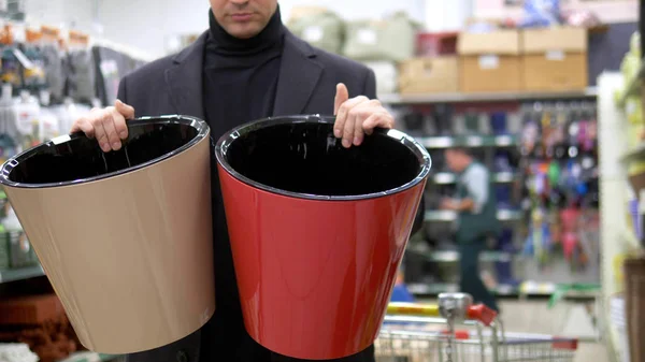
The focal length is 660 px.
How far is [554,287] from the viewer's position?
7.11 meters

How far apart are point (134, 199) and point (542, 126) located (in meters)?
6.98

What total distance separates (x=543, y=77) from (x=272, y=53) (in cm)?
626

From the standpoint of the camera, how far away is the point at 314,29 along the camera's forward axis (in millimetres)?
6992

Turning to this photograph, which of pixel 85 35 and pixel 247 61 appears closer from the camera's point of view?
pixel 247 61

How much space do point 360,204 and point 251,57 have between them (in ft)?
2.02

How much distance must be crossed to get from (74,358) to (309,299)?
213 cm

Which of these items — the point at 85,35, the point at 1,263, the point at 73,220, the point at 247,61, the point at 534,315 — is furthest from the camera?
the point at 534,315

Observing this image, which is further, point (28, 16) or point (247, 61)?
point (28, 16)

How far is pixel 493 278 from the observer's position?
7.39m

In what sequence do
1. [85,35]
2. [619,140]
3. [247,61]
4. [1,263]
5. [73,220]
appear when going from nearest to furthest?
[73,220]
[247,61]
[1,263]
[85,35]
[619,140]

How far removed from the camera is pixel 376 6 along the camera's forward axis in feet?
27.6

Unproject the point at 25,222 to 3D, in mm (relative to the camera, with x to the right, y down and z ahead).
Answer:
(-341, 48, 752)

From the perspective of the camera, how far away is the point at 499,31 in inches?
268

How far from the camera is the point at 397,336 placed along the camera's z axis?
207 cm

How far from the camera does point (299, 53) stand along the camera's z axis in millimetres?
1239

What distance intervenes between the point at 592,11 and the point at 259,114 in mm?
7486

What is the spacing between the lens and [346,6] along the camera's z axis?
8.47 meters

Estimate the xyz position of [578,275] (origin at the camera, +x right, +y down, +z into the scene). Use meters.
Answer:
(2.85, 1.05, 7.29)

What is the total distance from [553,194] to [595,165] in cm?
54

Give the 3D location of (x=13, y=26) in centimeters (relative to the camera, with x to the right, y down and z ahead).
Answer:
(-129, -65, 274)

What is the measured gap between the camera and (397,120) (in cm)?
744

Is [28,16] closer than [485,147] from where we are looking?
Yes
